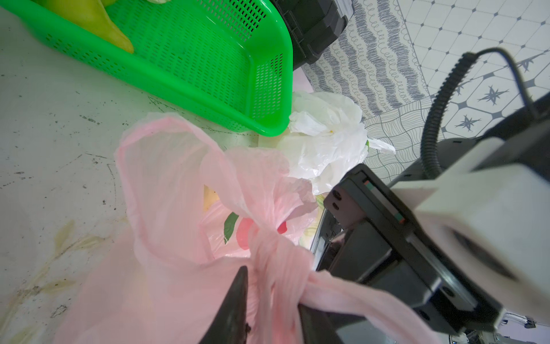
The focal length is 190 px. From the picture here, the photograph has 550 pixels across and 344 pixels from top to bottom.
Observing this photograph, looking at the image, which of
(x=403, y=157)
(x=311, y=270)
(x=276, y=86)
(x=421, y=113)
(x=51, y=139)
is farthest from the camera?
(x=403, y=157)

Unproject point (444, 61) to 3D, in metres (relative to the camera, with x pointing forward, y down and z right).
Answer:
(0.493, -0.253, 0.445)

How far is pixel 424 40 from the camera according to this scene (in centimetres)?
48.7

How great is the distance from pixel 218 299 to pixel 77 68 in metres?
0.306

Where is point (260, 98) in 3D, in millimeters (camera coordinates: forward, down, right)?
(409, -136, -23)

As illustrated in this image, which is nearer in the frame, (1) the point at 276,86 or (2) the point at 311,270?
(2) the point at 311,270

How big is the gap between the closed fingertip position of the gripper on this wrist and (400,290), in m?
0.069

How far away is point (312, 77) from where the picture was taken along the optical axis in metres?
0.681

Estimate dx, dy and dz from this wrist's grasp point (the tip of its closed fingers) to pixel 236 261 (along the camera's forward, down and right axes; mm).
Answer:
(35, 9, -23)

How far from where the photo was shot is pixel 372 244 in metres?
0.111

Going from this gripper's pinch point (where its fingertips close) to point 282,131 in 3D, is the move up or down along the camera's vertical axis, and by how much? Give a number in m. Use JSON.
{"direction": "up", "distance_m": 0.108}

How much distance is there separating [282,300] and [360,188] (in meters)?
0.083

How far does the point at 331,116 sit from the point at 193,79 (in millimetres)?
252

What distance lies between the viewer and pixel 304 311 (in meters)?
0.067

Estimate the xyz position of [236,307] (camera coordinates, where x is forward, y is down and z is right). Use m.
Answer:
(0.069, 0.047, -0.012)

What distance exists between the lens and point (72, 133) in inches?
8.92

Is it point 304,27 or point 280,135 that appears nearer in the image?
point 280,135

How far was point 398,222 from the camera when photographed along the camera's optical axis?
0.376ft

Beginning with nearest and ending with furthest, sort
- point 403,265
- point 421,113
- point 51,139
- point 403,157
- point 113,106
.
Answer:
1. point 403,265
2. point 51,139
3. point 113,106
4. point 421,113
5. point 403,157

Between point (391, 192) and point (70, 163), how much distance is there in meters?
0.323

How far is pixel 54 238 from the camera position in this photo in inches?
7.97

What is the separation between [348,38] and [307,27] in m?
0.238

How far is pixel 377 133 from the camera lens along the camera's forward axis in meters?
0.697

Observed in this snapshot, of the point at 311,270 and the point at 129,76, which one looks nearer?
the point at 311,270

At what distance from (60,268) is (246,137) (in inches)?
12.03

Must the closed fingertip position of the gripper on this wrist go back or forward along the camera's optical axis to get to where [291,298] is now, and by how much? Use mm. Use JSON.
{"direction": "back", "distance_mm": 23}

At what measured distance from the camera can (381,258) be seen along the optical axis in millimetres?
108
